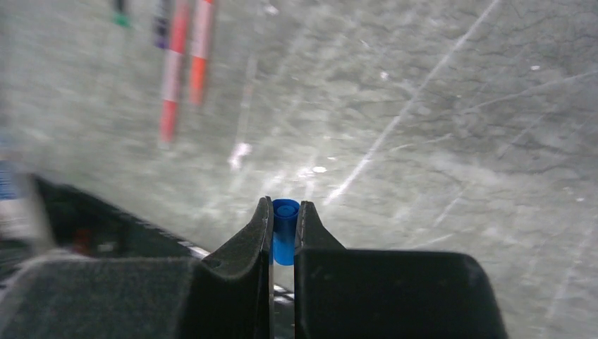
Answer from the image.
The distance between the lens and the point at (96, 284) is 0.033 m.
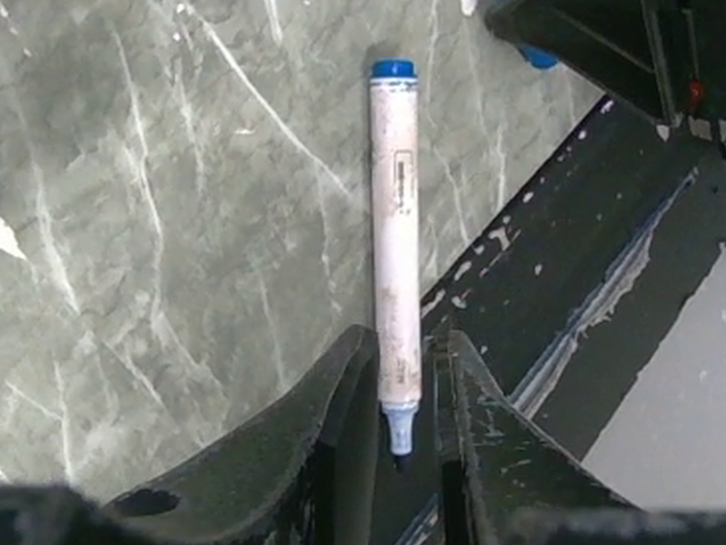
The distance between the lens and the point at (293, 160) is 0.269 m.
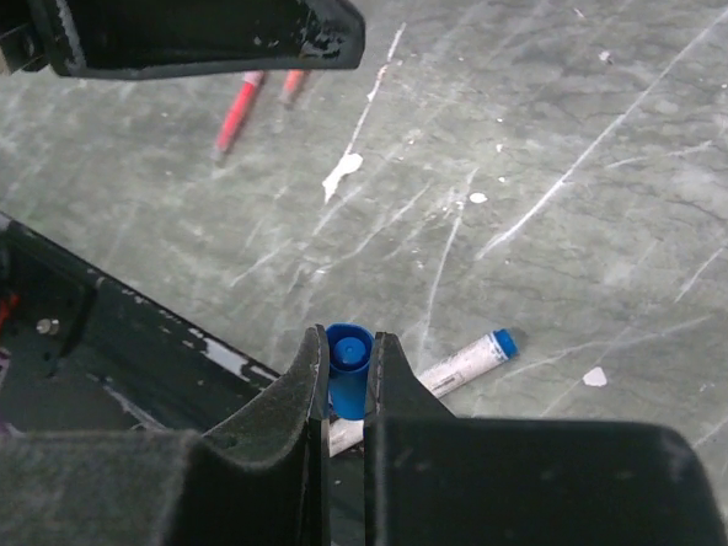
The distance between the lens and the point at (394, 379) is 0.105 m.
